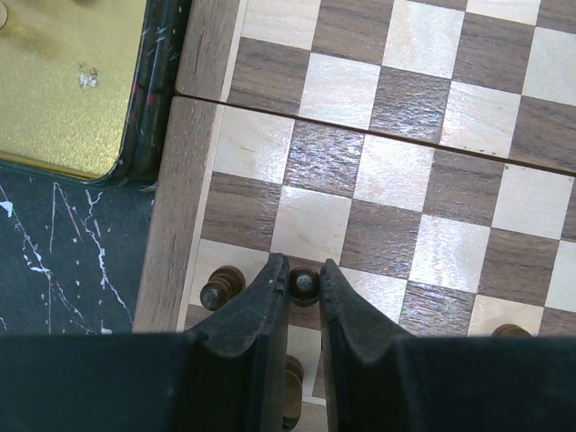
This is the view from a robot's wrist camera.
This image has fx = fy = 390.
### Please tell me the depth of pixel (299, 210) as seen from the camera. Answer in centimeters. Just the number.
17.0

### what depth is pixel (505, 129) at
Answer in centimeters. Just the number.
16.3

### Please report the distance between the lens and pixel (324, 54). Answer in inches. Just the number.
6.6

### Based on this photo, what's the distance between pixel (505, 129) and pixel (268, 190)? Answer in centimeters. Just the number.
10.5

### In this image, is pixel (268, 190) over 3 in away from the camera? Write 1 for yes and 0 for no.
1

